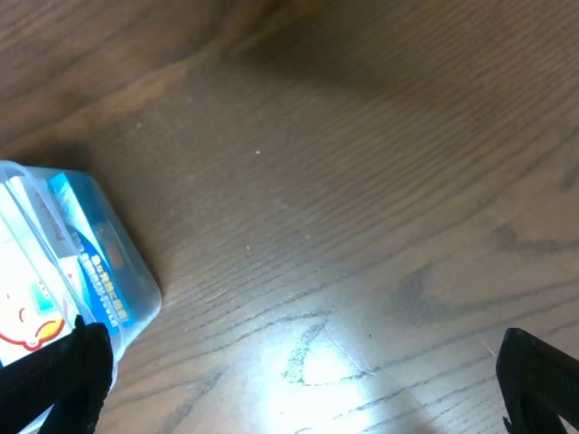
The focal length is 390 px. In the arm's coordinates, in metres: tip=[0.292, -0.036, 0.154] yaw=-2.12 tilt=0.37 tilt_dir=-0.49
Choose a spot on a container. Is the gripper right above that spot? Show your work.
Container: at (27, 212)
Where the gripper would land: (311, 252)
Gap right in the picture: about -0.130 m
Gap up in the picture: about 0.031 m
Picture right, in the arm's axes = (cos(yaw), sin(yaw)) = (cos(-2.12), sin(-2.12)) = (-0.522, -0.853)
Picture up, in the arm's axes = (-sin(yaw), cos(yaw)) = (0.853, -0.522)
Move = gap right * picture right + gap up * picture up = -0.130 * (-0.522, -0.853) + 0.031 * (0.853, -0.522) = (0.094, 0.095) m
Goal = tip + move = (0.292, -0.036) + (0.094, 0.095) = (0.386, 0.059) m
Length of the move = sqrt(0.094^2 + 0.095^2) = 0.134 m
Lined up (within 0.02 m)? 0.134 >= 0.02, so no
